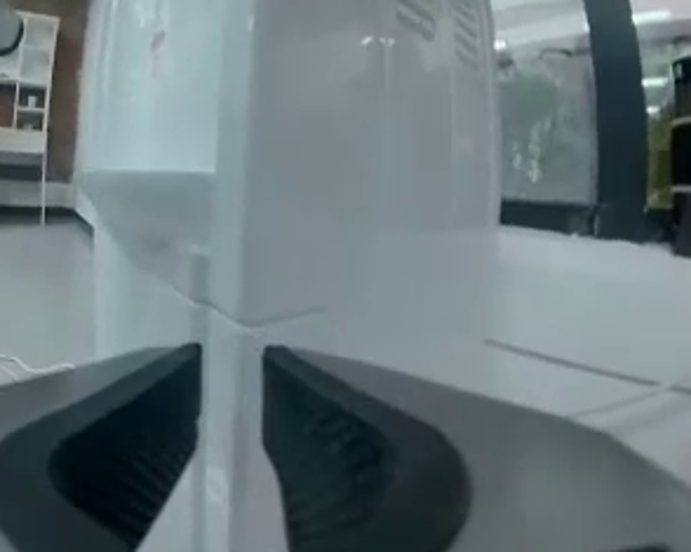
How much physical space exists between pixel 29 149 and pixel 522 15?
3.582 metres

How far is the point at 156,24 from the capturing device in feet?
0.732

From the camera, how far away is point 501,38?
0.657 metres

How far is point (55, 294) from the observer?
1025 mm

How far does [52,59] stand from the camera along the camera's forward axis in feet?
6.620

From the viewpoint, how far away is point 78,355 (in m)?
0.738

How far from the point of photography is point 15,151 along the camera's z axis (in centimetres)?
209.0

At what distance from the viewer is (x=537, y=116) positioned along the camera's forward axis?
668mm

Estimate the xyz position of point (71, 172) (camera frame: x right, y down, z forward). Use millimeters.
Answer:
(-2572, -871, 2589)

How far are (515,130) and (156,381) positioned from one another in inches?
31.82

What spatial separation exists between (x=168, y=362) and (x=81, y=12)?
159.53 inches

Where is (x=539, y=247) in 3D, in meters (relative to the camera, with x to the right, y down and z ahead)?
(0.305, -0.031, 0.567)

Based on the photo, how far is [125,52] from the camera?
0.252 meters

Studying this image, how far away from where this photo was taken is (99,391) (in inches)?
2.84

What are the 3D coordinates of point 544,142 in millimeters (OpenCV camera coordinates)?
(409, -238, 675)
